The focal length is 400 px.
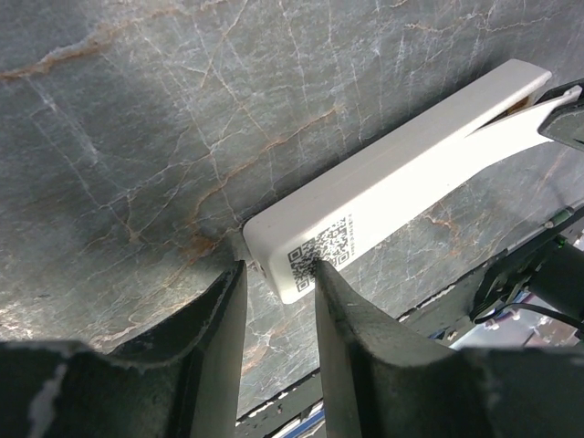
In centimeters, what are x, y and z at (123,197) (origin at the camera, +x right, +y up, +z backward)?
(-4.7, 0.6, -10.9)

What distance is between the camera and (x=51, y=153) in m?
0.092

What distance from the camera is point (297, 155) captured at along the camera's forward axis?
0.140m

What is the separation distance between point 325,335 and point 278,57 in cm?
8.1

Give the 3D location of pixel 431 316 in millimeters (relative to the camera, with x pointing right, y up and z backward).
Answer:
(114, -80, -324)

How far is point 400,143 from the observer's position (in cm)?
15.4

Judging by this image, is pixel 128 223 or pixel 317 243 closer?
pixel 128 223

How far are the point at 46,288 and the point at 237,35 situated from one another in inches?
3.46

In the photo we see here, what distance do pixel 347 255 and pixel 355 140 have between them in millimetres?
45

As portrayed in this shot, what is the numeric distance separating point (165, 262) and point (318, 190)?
2.32 inches

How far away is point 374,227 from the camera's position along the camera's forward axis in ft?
0.512

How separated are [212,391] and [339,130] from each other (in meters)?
0.102

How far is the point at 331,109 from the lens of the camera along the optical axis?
137 mm

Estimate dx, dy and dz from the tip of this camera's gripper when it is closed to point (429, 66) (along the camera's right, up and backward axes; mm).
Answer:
(59, 79, -7)

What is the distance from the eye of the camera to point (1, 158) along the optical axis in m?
0.086

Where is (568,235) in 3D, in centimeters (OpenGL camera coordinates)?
(30.5, -1.9, -43.7)

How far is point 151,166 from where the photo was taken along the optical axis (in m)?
0.109

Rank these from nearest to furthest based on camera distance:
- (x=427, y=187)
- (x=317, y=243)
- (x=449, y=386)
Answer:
(x=449, y=386) → (x=317, y=243) → (x=427, y=187)

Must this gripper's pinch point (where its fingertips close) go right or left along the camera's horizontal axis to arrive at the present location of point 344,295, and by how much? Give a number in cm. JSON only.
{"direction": "right", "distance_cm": 1.9}

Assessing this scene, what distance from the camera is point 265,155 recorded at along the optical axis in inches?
5.15

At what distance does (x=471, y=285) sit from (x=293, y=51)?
0.984 ft

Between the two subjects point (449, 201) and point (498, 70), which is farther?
point (449, 201)

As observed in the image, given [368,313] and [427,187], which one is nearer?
[368,313]

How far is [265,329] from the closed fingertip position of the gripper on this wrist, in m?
0.053

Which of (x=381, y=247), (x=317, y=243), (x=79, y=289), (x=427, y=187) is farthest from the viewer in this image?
(x=381, y=247)

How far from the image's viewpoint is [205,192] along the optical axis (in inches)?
4.90

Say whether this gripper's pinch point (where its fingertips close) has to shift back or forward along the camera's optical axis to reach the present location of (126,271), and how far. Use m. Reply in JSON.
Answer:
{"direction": "back", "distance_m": 0.026}
